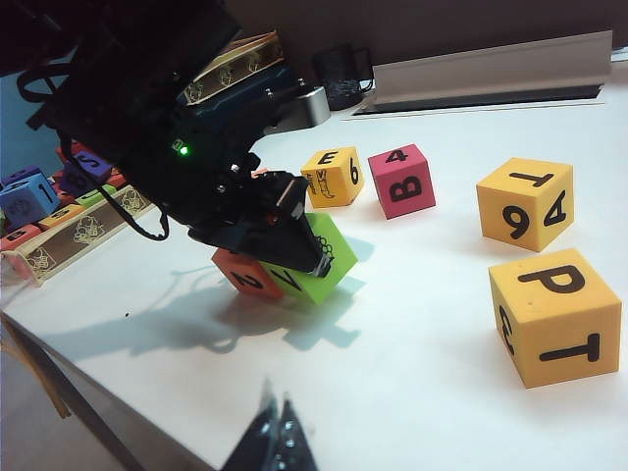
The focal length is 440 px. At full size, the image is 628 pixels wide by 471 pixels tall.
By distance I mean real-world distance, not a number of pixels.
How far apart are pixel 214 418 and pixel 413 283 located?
17.7 cm

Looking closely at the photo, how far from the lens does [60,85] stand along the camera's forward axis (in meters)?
0.233

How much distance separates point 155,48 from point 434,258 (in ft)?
0.848

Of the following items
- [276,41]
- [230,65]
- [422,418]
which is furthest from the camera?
[276,41]

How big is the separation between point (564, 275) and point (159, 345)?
1.031ft

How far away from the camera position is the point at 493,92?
670 mm

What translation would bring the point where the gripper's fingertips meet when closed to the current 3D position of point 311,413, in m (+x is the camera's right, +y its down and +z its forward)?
(0.004, 0.075, 0.184)

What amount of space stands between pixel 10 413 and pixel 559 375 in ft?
5.742

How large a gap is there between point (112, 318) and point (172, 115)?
271 mm

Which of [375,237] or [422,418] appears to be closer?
[422,418]

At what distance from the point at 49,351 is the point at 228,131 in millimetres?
318

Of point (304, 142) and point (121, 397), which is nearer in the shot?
point (121, 397)

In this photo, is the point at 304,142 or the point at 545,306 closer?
the point at 545,306

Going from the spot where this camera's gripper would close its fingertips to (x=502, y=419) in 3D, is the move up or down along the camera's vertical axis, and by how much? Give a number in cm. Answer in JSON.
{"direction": "down", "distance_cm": 6.2}

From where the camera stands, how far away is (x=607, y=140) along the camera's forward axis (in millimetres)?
452

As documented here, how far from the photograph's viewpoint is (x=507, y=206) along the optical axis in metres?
0.343

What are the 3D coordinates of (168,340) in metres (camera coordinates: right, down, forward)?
(-0.131, 0.093, 0.388)

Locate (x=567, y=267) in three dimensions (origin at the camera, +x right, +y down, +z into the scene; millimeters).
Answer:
(138, 19, 250)

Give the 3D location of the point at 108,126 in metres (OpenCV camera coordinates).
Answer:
(-0.114, -0.058, 0.243)

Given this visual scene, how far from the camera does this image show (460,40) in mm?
722

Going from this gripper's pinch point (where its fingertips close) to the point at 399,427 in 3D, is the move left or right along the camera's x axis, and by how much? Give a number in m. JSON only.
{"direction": "right", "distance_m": 0.054}

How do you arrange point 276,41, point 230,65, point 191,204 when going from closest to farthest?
point 191,204 < point 230,65 < point 276,41

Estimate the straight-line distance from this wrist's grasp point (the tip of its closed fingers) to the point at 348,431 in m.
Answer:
0.185

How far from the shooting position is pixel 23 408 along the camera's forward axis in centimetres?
146.5

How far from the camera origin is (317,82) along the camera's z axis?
36.90 inches

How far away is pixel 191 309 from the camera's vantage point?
1.372 ft

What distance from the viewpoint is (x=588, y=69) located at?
0.605m
